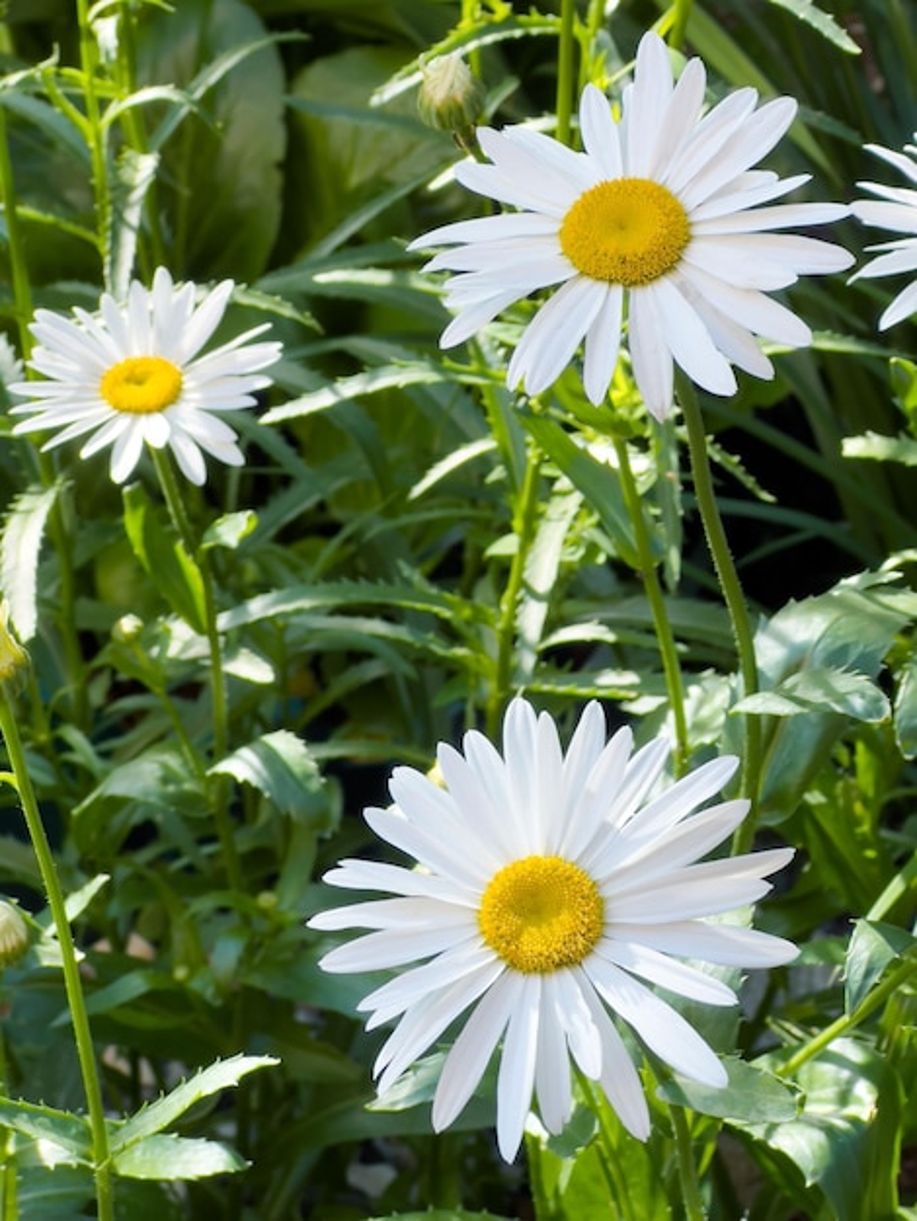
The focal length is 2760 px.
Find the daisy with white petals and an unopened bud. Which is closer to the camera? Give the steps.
Daisy with white petals: at (549, 919), depth: about 45.0 cm
Unopened bud: at (449, 94), depth: about 54.4 cm
Depths: 45.0 < 54.4
Answer: daisy with white petals
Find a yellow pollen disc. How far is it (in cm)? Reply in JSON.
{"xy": [541, 913], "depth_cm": 45.1}
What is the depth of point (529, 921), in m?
0.45
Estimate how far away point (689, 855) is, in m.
0.44
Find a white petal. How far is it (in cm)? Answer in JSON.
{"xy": [518, 1067], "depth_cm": 43.6}
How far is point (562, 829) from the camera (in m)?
0.45
